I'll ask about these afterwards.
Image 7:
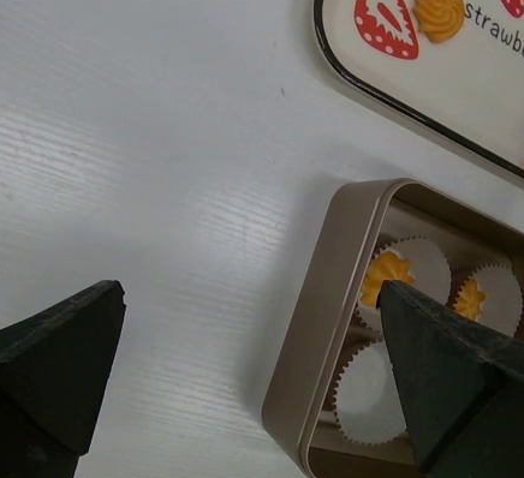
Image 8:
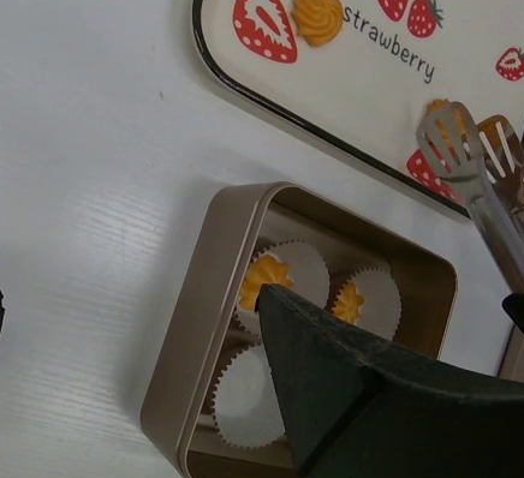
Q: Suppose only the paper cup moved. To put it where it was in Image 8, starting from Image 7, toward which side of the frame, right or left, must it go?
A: left
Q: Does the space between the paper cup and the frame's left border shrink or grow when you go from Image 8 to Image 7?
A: grow
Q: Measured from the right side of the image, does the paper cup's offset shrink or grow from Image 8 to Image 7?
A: shrink
